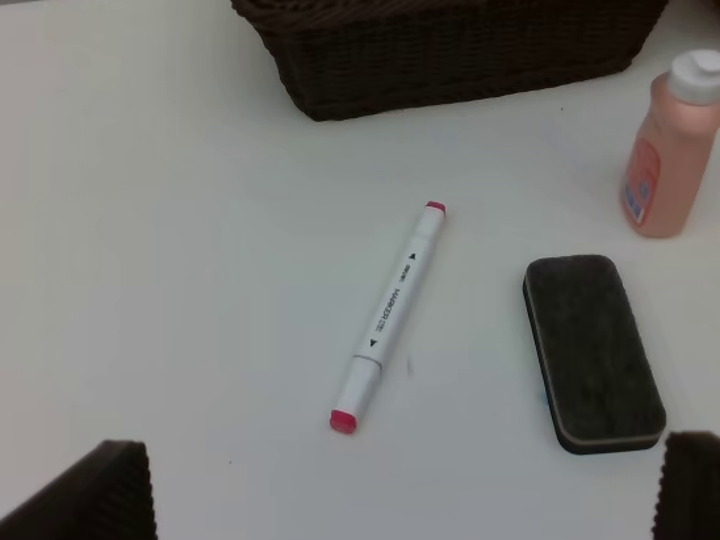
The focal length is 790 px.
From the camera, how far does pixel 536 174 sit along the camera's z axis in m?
0.52

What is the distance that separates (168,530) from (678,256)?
326 mm

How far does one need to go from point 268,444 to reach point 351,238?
0.14 metres

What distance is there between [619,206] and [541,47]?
119mm

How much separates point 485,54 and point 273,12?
0.15 meters

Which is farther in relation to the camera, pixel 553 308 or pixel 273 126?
pixel 273 126

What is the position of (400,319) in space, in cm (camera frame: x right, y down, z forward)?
(2.3, 2.8, 44.9)

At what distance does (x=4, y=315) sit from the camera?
0.47m

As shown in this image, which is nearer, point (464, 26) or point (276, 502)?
point (276, 502)

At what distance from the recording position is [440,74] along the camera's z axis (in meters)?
0.53

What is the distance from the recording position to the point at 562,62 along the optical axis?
1.787 feet

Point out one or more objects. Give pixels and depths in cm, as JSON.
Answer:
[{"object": "marker", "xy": [386, 315], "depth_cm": 45.0}, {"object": "dark basket", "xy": [451, 20], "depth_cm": 49.0}, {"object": "pink bottle", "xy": [670, 150], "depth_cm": 42.7}]

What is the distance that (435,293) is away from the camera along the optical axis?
0.47m

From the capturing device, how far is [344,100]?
1.769ft

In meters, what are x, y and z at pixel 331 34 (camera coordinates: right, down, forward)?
(-0.017, -0.141, 0.481)

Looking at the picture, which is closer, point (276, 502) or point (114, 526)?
point (114, 526)

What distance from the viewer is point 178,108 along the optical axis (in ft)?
1.88

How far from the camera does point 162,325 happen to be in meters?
0.46
